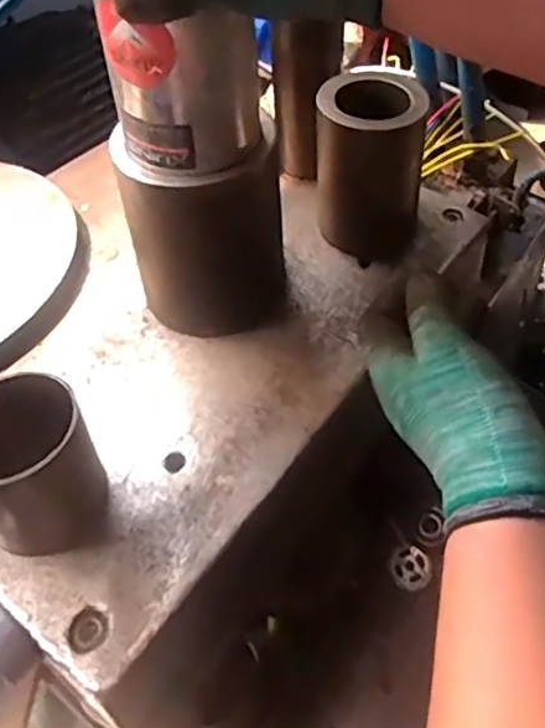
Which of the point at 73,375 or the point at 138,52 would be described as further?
the point at 73,375

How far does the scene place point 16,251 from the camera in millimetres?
604

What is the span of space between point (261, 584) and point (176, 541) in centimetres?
37.9

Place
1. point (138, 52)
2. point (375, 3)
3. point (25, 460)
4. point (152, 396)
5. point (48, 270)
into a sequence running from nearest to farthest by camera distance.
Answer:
point (375, 3) < point (138, 52) < point (25, 460) < point (152, 396) < point (48, 270)

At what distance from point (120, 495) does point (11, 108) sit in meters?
0.52

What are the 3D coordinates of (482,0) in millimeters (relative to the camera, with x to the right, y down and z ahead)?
(107, -184, 316)

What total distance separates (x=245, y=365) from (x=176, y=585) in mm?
153

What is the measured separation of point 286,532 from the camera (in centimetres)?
84.0

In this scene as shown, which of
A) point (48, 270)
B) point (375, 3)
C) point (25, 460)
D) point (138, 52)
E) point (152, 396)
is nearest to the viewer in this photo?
point (375, 3)

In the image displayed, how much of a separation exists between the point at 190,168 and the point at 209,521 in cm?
21.8

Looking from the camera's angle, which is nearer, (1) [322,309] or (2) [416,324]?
(2) [416,324]

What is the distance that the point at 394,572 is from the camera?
87.5 cm

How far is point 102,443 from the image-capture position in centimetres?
50.5

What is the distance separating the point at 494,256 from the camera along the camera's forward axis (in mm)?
820

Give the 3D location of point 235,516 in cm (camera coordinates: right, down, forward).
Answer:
(-2.0, 8.8, 46.7)

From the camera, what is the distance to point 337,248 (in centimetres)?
59.6

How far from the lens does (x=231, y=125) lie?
1.427 ft

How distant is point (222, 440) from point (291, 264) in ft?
0.55

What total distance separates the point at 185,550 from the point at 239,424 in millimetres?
86

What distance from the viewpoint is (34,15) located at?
2.564ft

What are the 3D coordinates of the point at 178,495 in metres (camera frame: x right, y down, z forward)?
(-0.056, 0.076, 0.474)

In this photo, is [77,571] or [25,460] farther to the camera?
[77,571]

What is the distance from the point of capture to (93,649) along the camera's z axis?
433 millimetres
